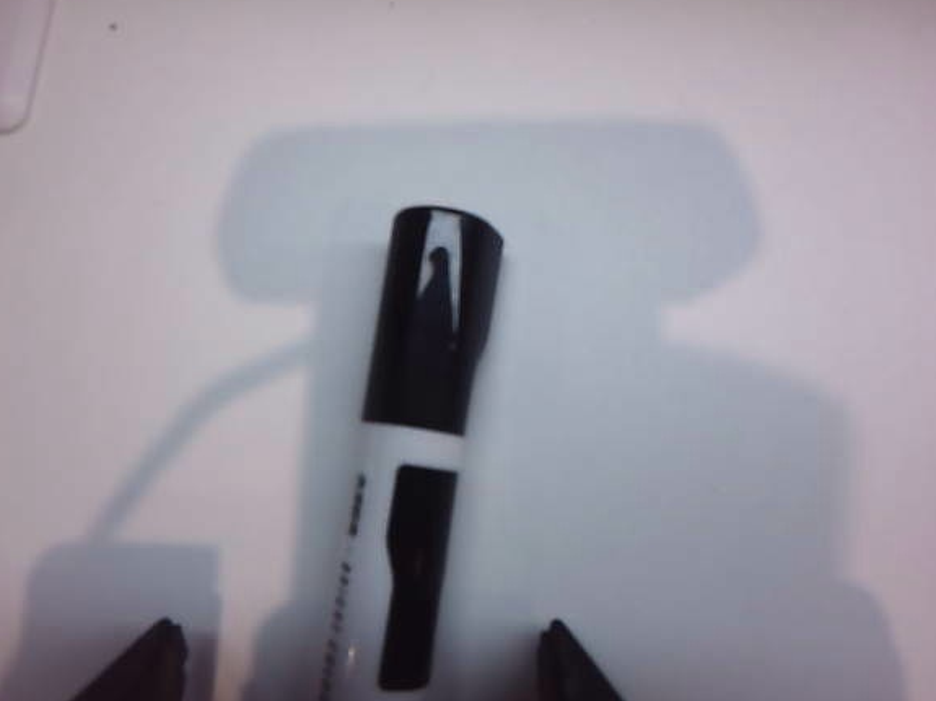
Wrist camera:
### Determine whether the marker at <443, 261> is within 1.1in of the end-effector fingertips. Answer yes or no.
no

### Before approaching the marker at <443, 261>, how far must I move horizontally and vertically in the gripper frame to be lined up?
0.4in right, 1.6in up

